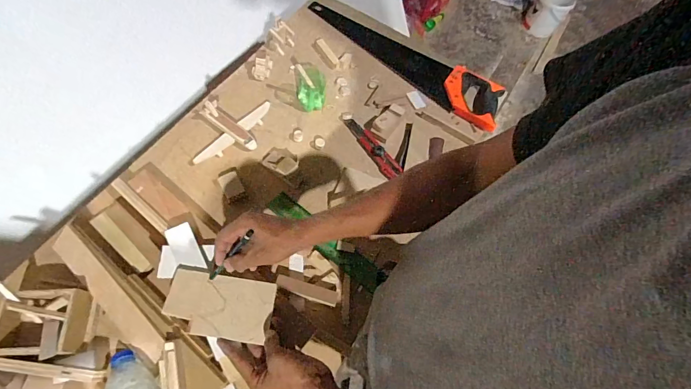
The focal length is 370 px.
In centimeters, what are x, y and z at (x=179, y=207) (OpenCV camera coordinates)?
(-29.2, 2.2, 62.9)

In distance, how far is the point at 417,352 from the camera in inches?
14.05

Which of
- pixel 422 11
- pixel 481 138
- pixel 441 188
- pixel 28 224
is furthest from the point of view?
pixel 422 11

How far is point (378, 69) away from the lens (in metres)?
0.848

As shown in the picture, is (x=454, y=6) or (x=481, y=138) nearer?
(x=481, y=138)

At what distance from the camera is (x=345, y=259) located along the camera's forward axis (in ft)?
2.103

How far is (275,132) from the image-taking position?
2.468 feet

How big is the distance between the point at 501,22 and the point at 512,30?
0.095m

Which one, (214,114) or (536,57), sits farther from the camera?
(536,57)

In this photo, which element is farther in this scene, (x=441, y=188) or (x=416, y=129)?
(x=416, y=129)

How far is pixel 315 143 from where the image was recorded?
742mm

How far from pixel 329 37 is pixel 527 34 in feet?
5.592

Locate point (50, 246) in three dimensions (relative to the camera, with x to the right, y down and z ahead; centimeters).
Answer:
(-50.0, 8.8, 59.4)

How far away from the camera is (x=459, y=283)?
1.096 feet

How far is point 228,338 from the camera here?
506 millimetres

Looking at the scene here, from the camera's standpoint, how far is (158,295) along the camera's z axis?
22.14 inches

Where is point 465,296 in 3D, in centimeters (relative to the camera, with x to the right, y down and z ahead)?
(10.3, 8.8, 32.1)

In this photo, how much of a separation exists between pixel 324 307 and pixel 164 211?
1.051 ft

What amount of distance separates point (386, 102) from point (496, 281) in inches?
23.28

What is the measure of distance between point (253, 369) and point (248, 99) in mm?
543

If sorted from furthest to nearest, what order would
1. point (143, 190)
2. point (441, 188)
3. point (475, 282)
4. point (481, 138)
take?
point (481, 138) > point (143, 190) > point (441, 188) > point (475, 282)

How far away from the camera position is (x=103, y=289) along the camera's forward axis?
0.555 m

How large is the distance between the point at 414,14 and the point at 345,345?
1.926 m
